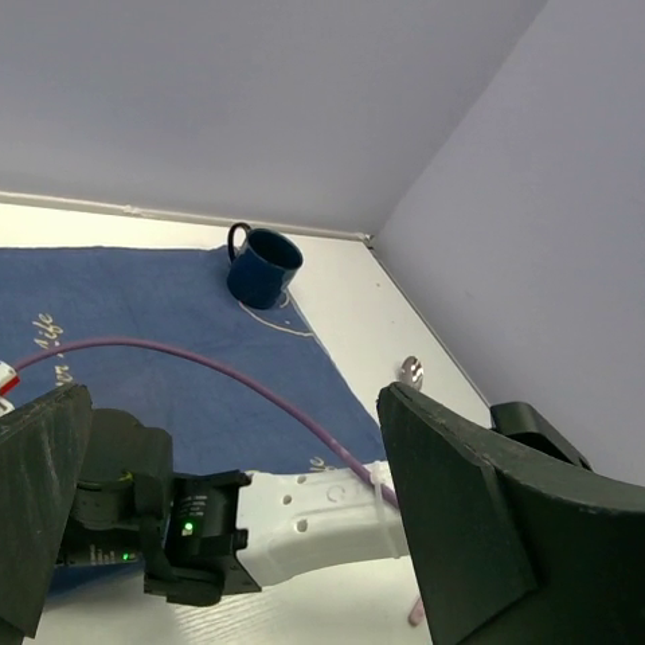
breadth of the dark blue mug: 8.9 centimetres
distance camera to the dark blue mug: 71.9 centimetres
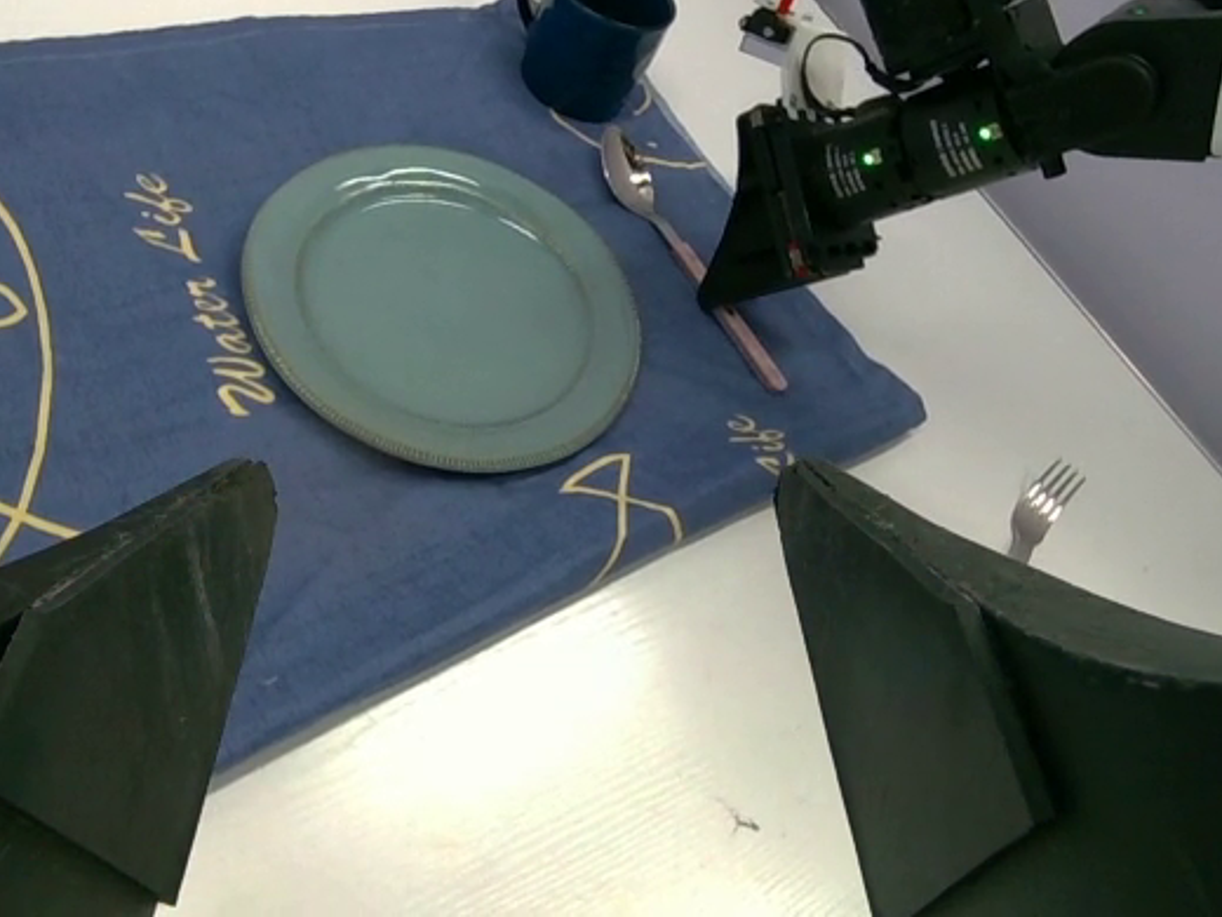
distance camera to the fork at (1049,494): 60.1 centimetres
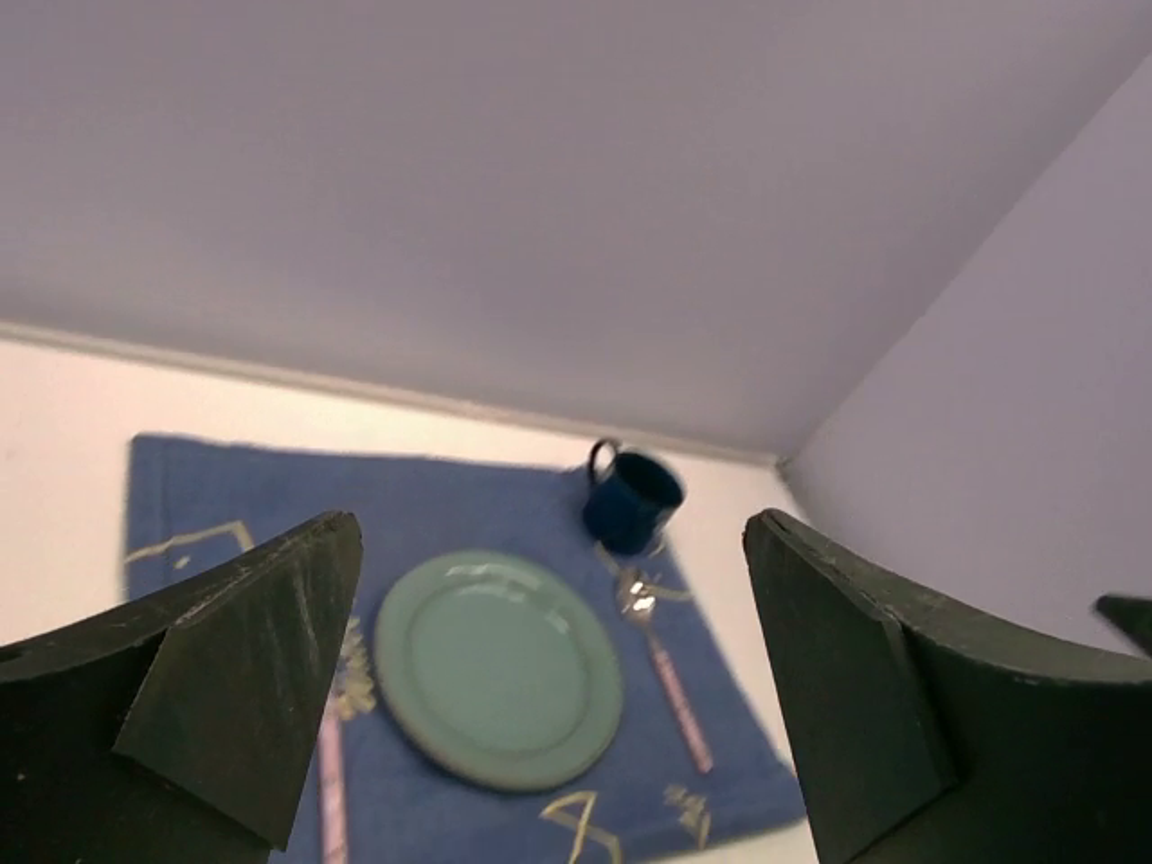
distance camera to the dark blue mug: 72.7 centimetres
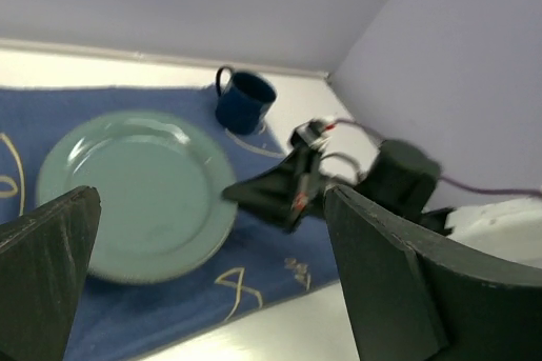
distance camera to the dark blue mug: 69.6 centimetres
